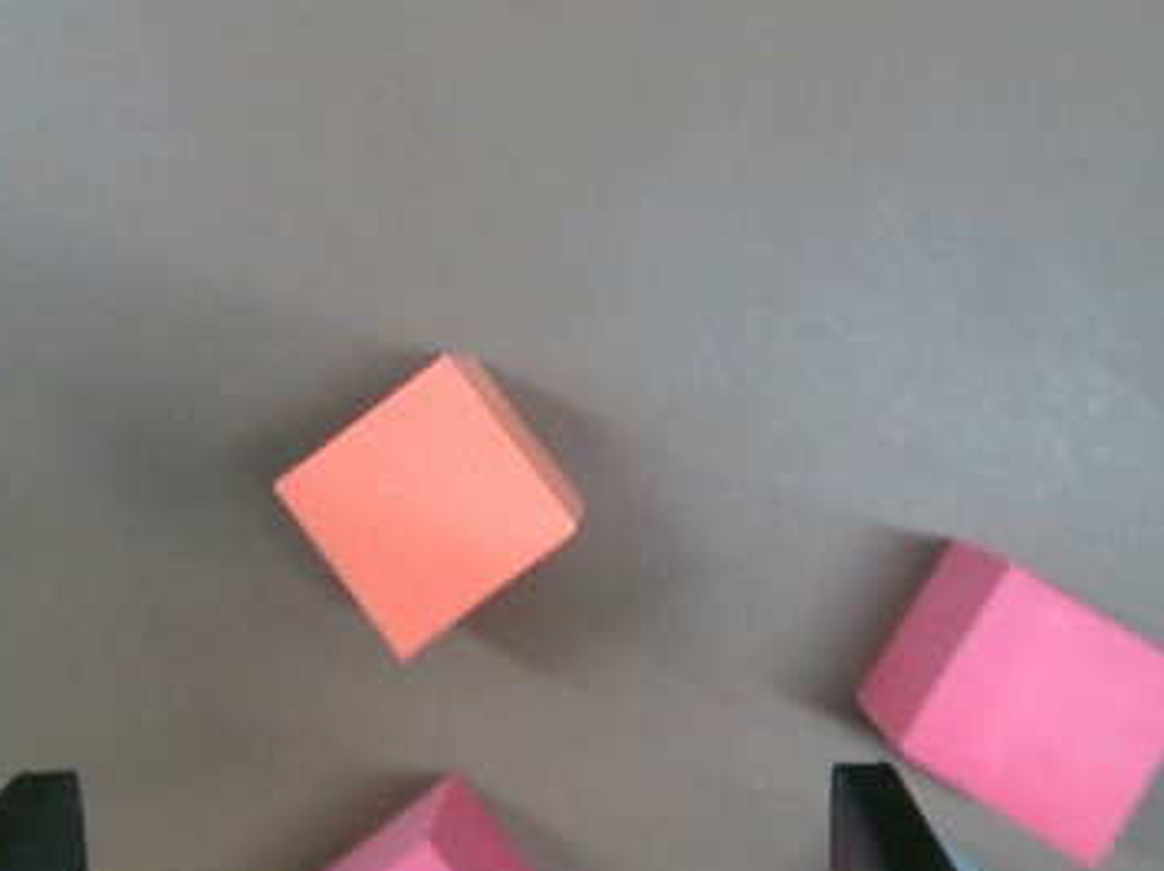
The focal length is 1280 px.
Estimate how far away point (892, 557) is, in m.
0.394
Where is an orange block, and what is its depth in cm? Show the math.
Location: (438, 497)
Endpoints: (367, 415), (498, 589)
Span in pixels = sqrt((498 - 367)**2 + (589 - 415)**2) = 218 px
Real span ~ 5.7 cm
Distance = focal length * real span / span in pixels = 1280 * 5.7 / 218 = 33.5 cm
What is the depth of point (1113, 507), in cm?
39.0
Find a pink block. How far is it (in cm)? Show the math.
Location: (1014, 691)
Endpoints: (903, 624), (1154, 774)
Span in pixels = sqrt((1154 - 903)**2 + (774 - 624)**2) = 292 px
Real span ~ 7.6 cm
Distance = focal length * real span / span in pixels = 1280 * 7.6 / 292 = 33.3 cm
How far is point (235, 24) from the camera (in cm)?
41.2
